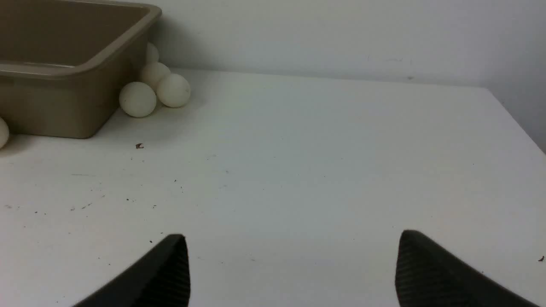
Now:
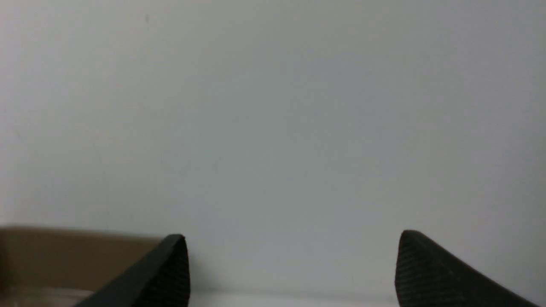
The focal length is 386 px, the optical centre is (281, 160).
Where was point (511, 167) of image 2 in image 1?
out of view
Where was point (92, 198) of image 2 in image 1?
out of view
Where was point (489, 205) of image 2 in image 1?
out of view
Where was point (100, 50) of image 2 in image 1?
out of view
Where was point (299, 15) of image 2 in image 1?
out of view
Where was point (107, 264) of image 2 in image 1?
[87, 42]
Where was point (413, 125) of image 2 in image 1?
out of view
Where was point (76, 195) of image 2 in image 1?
out of view
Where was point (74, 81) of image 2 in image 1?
out of view
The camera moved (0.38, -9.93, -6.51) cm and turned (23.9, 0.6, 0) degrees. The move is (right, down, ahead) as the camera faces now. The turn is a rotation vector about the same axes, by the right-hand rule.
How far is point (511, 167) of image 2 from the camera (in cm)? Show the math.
Match in image 1: out of view, so can't triangulate
Depth by eye ≈ 62.7 cm
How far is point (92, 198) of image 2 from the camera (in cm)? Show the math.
Match in image 1: out of view, so can't triangulate
Depth by eye ≈ 64.1 cm
